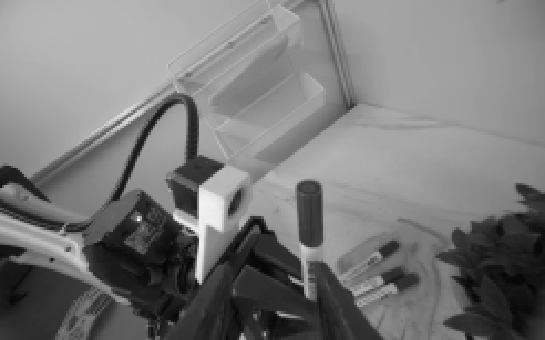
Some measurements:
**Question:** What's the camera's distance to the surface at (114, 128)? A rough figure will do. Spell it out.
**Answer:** Fifty-two centimetres.

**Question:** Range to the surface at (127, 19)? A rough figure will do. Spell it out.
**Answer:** Forty-five centimetres.

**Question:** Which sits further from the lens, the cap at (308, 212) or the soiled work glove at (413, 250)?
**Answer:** The soiled work glove.

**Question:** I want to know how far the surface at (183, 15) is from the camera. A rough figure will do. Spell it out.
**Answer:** Forty-nine centimetres.

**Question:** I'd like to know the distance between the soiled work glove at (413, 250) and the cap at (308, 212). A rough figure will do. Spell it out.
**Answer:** Thirty-five centimetres.

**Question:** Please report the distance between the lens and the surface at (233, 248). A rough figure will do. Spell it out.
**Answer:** Seventeen centimetres.

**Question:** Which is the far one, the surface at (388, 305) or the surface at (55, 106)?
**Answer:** The surface at (55, 106).

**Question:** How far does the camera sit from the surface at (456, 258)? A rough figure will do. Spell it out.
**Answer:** Seventeen centimetres.

